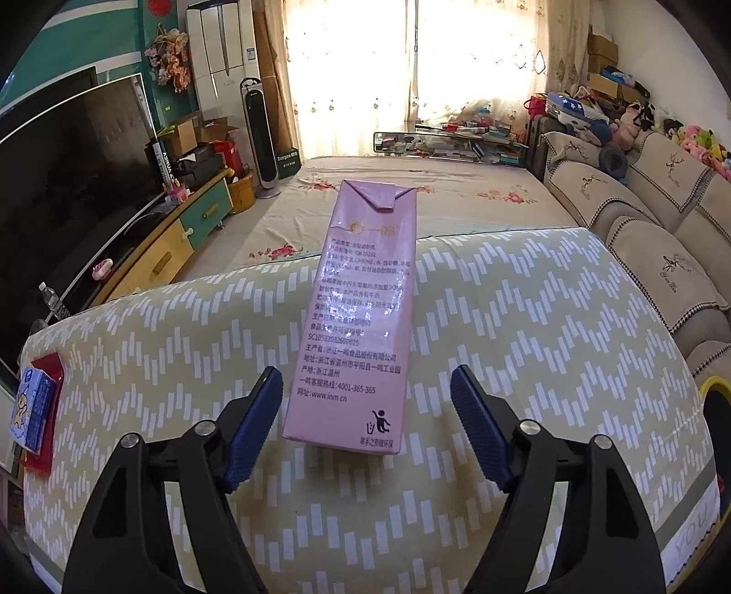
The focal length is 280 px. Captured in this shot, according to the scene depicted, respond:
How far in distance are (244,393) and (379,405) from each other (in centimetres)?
8.6

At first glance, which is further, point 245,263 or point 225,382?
point 245,263

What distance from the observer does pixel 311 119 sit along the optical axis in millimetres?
2118

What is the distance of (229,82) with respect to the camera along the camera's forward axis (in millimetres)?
1438

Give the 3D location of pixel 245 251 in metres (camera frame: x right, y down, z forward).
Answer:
(-0.528, -0.226, 1.173)

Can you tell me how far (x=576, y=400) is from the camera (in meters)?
0.119

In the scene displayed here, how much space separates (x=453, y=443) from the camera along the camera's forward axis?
116 mm

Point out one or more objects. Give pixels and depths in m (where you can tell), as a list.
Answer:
- curtained window (411, 69)
- pink milk carton (361, 311): 0.101 m

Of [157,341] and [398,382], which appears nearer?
[398,382]

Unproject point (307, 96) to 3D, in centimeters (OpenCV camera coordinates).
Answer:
(-48.5, -180.5, 196.1)

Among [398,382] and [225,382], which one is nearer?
[398,382]

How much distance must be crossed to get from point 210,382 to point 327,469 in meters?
0.082

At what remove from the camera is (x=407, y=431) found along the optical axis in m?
0.121

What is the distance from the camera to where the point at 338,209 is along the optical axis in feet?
0.406

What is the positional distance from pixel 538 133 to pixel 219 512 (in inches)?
97.10

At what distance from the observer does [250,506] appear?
97 millimetres

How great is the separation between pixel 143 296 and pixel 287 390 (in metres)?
0.136

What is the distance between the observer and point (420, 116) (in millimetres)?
2035
